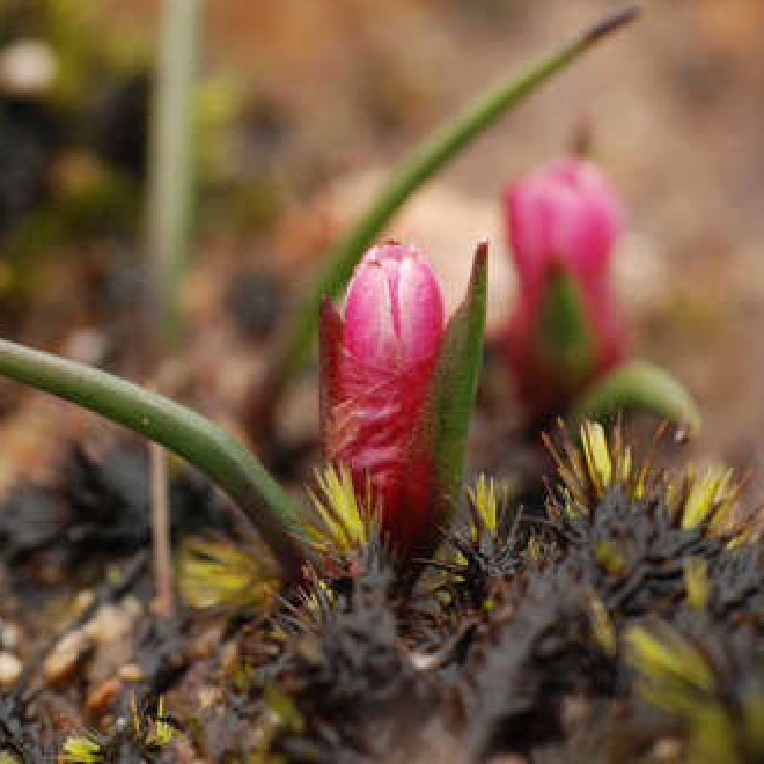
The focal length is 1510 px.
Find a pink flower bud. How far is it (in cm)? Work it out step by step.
Pixel: (385, 387)
Endpoints: (380, 246), (394, 549)
Span in pixels = √((394 - 380)² + (549 - 246)²) = 303 px
Real span ≈ 2.1 cm
Depth = focal length · real span / span in pixels = 1510 · 2.1 / 303 = 10.5 cm
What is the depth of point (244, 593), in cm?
11.4
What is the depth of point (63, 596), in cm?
13.0
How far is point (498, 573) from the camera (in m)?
0.10
